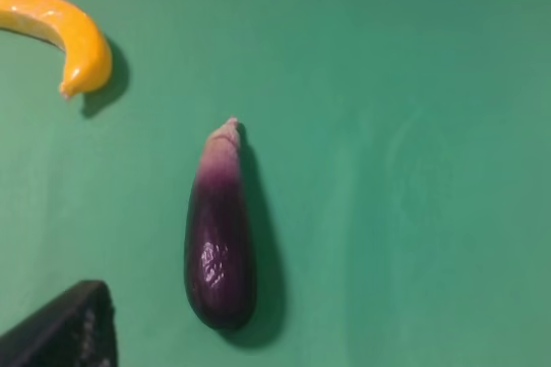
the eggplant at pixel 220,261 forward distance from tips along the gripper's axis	8 inches.
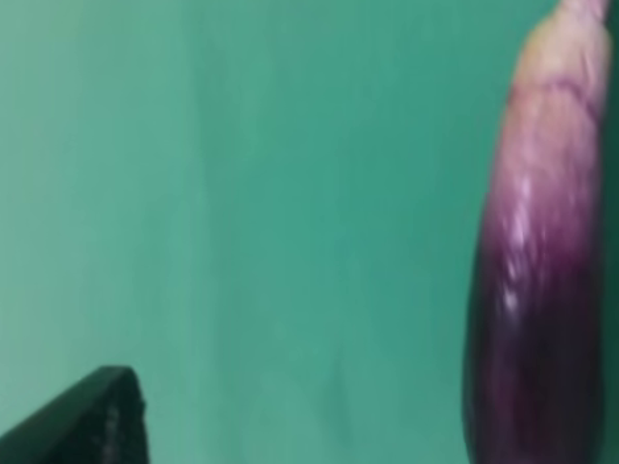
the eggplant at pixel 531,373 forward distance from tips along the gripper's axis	3 inches.
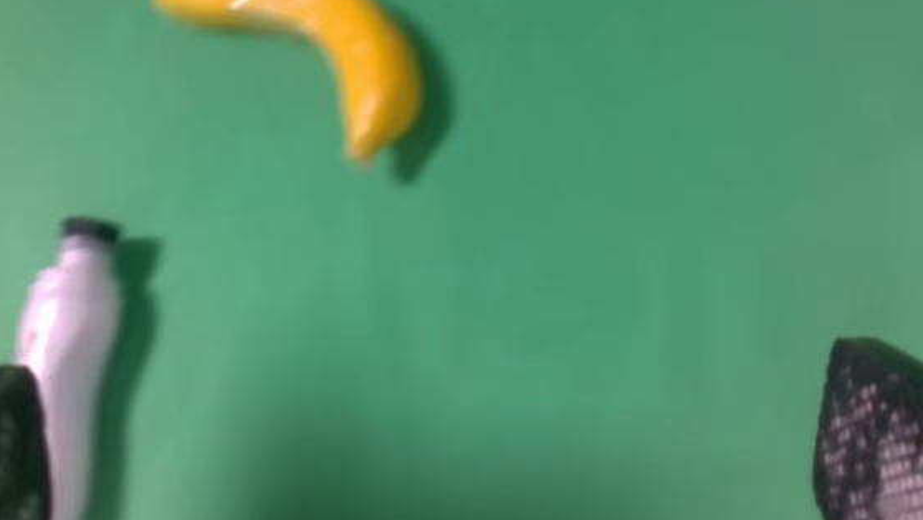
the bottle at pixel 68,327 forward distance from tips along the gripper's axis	11 inches.
